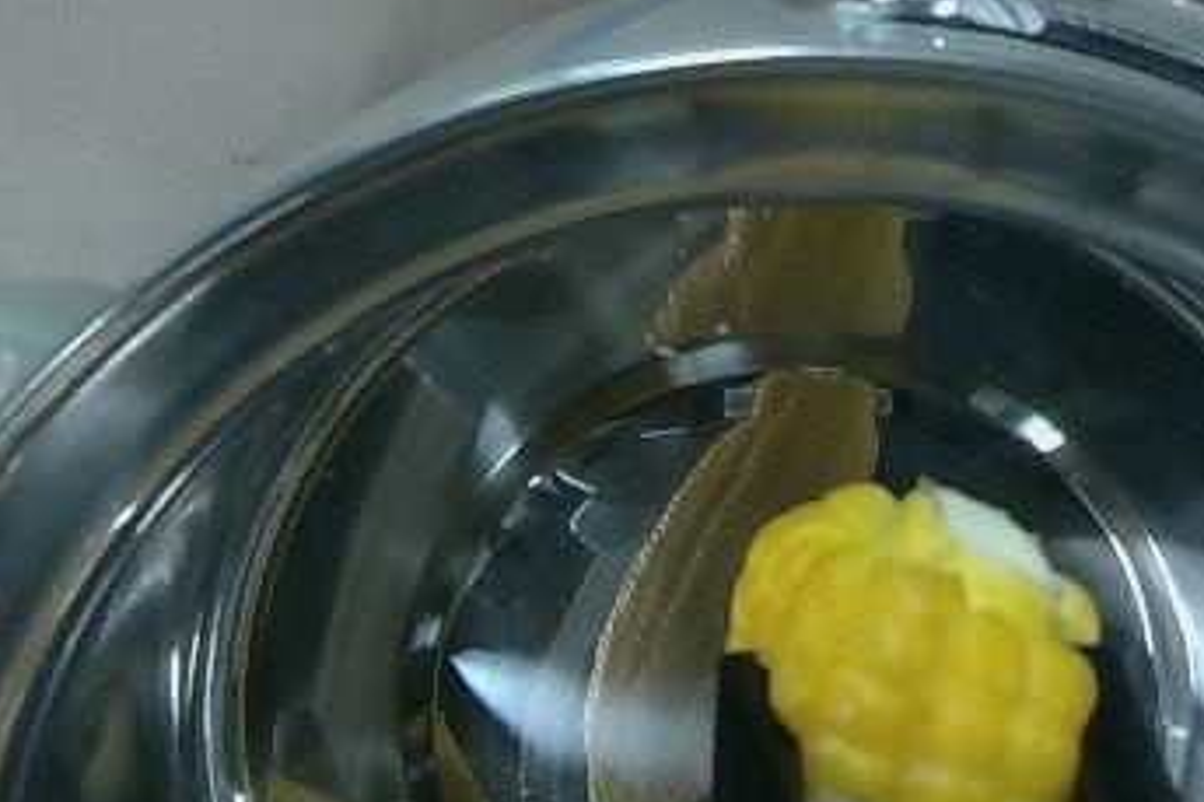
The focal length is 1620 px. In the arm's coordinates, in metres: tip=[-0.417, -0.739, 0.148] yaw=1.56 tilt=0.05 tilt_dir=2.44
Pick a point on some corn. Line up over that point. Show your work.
Corn: pixel (915, 635)
Where the gripper would land: (915, 753)
Error right in the image ≈ 0.000 m
Error up in the image ≈ 0.015 m
Image right, in the arm's axes = (cos(yaw), sin(yaw)) = (cos(1.56), sin(1.56)) = (0.011, 1.000)
Image up, in the arm's axes = (-sin(yaw), cos(yaw)) = (-1.000, 0.011)
Move = error right · image right + error up · image up = 0.000 · (0.011, 1.000) + 0.015 · (-1.000, 0.011) = (-0.015, 0.000) m
Target = tip + move = (-0.417, -0.739) + (-0.015, 0.000) = (-0.432, -0.739) m
Length of the move = √((-0.015)² + 0.000²) = 0.015 m
Lined up before moving (within 0.02 m)? 0.015 < 0.02, so yes
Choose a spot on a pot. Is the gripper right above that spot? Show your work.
Pot: pixel (257, 628)
Where the gripper would land: (915, 753)
Error right in the image ≈ -0.091 m
Error up in the image ≈ -0.015 m, after correcting for the viewing angle (in raw pixels, the point is above the landing spot)
Image right, in the arm's axes = (cos(yaw), sin(yaw)) = (cos(1.56), sin(1.56)) = (0.011, 1.000)
Image up, in the arm's axes = (-sin(yaw), cos(yaw)) = (-1.000, 0.011)
Move = error right · image right + error up · image up = -0.091 · (0.011, 1.000) + (-0.015) · (-1.000, 0.011) = (0.014, -0.091) m
Target = tip + move = (-0.417, -0.739) + (0.014, -0.091) = (-0.403, -0.830) m
Length of the move = √(0.014² + (-0.091)²) = 0.092 m
Lined up (within 0.02 m)? 0.092 ≥ 0.02, so no
